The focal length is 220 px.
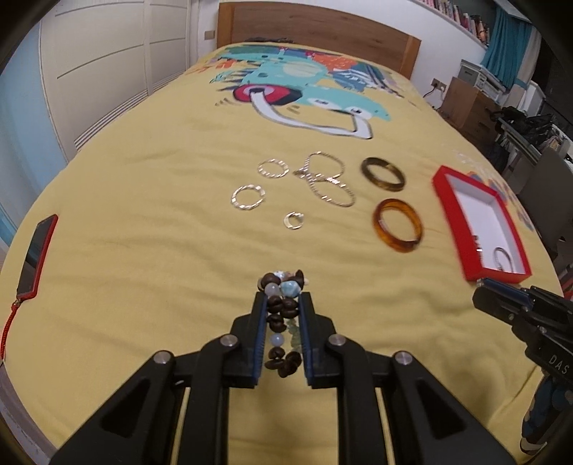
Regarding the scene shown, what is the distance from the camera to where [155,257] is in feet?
0.659

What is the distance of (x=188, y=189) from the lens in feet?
0.844

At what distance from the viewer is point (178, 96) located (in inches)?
19.54

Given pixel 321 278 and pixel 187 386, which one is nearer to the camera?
pixel 187 386

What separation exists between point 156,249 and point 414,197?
0.355 metres

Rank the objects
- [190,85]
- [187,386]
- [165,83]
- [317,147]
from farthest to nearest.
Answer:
[165,83]
[190,85]
[317,147]
[187,386]

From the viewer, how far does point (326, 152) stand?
329 millimetres

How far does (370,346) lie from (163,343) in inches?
7.29

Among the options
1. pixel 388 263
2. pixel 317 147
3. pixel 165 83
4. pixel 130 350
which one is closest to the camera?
pixel 130 350

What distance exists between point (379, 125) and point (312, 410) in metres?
0.540

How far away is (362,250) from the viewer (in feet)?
0.758

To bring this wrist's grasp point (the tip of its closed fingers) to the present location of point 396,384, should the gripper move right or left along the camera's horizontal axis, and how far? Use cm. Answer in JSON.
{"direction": "right", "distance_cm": 3.8}

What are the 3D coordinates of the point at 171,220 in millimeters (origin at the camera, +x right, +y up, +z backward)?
(-128, 24, -228)

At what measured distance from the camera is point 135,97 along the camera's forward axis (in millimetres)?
788

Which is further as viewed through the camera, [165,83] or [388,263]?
[165,83]

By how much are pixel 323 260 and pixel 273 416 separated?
15.6 centimetres

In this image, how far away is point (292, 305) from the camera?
111 mm

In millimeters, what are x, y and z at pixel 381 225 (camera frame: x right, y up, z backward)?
(118, 19, -248)

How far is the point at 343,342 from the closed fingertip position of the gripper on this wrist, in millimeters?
59

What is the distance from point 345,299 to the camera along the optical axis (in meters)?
0.199

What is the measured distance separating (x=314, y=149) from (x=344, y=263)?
0.203 meters

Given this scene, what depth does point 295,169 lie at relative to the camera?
29.7 cm

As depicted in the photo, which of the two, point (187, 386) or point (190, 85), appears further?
point (190, 85)

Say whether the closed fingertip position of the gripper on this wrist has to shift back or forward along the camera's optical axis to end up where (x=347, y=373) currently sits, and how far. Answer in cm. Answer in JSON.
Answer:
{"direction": "back", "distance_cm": 7.0}

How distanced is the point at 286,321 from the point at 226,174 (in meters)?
0.224

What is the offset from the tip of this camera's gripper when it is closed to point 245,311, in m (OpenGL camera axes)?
(-0.033, -0.027, -0.053)

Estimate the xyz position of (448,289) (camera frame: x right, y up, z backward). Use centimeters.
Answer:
(20.3, -5.9, -21.0)
